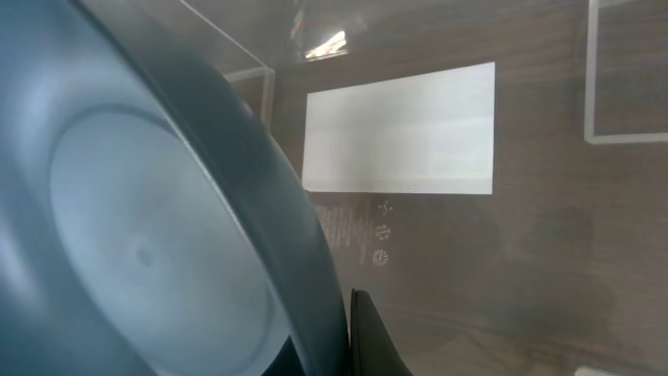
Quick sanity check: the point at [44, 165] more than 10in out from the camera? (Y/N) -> N
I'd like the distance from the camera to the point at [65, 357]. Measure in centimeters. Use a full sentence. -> Seen from the camera, the point at [65, 357] lies at a depth of 15.0cm.
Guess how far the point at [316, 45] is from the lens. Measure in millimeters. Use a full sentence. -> Looking through the camera, the point at [316, 45] is about 255mm away.
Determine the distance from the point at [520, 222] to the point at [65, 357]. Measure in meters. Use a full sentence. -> Measured in 3D, the distance from the point at [520, 222] to the point at [65, 357] is 0.225m.
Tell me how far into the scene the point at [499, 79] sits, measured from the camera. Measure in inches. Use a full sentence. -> From the lens, the point at [499, 79] is about 7.3in away.
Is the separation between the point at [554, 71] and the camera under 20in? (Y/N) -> Y
